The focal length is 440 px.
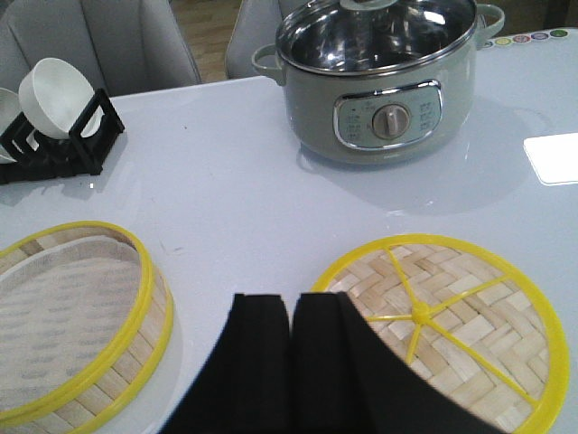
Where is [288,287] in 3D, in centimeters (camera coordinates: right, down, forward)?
(0.3, 8.4, 46.4)

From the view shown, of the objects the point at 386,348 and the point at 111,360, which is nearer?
the point at 386,348

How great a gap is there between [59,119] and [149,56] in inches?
11.48

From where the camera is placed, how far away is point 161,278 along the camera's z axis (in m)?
0.47

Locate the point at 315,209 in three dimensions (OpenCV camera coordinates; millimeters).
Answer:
(36, 3, 537)

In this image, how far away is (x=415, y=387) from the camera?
7.7cm

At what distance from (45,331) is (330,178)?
1.175ft

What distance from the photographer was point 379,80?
465 millimetres

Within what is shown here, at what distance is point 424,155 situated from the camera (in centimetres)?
56.9

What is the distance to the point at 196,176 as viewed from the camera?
623 millimetres

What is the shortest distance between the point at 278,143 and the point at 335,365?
57.0 cm

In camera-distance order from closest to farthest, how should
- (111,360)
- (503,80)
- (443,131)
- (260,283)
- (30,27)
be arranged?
(111,360), (260,283), (443,131), (503,80), (30,27)

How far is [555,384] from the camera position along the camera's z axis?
1.101 feet

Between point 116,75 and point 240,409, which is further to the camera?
point 116,75

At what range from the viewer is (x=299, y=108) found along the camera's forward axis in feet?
1.78

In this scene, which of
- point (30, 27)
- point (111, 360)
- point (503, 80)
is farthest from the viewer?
point (30, 27)

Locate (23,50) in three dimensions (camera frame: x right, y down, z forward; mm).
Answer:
(-535, -317, 911)

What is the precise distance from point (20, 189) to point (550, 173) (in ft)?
2.38

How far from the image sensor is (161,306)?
1.435ft

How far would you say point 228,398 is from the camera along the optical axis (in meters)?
0.08

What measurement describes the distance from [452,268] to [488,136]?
0.792ft

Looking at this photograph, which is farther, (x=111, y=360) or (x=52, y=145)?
(x=52, y=145)

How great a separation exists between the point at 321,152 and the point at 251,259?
0.546 ft
